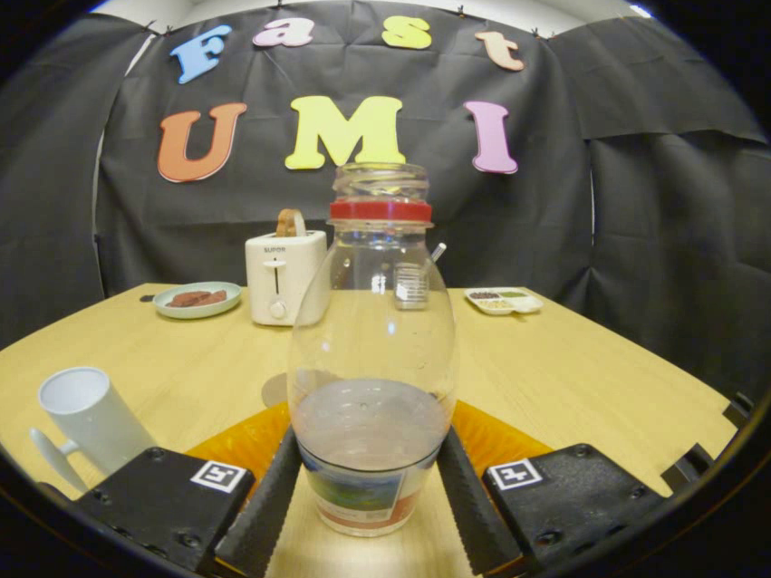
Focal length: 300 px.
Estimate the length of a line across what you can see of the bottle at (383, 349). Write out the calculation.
Actual size: about 5.4 cm
Opposite edges: (291, 349), (453, 349)
Size in the image = 453 - 291 = 162 px
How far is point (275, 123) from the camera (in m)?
0.709
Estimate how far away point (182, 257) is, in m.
0.753
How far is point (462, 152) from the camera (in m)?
0.738
